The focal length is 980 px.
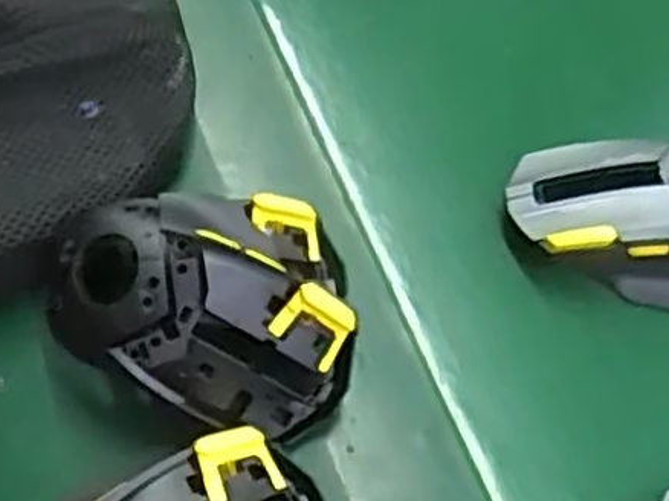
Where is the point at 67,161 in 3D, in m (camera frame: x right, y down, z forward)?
(-0.111, -0.037, 0.400)

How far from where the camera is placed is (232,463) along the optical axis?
1.143ft

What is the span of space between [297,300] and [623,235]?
14.8 cm

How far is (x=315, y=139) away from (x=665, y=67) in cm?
68.5

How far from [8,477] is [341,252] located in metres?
0.162

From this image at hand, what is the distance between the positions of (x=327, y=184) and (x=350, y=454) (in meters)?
0.130

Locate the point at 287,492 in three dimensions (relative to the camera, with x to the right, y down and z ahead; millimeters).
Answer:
(-17, 87, 349)

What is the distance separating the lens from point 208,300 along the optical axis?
1.131ft

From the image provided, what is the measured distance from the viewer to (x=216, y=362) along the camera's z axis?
34.8cm

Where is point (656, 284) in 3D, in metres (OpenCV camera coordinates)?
(0.137, 0.015, 0.437)

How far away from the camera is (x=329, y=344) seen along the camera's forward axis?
0.367 metres

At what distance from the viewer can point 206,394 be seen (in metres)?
0.354

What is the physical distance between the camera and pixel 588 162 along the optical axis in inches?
17.40

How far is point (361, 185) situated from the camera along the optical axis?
0.466 m

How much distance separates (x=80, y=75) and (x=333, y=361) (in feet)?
0.533

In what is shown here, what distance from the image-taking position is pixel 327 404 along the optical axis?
1.218 ft

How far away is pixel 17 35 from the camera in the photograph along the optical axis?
0.398 metres
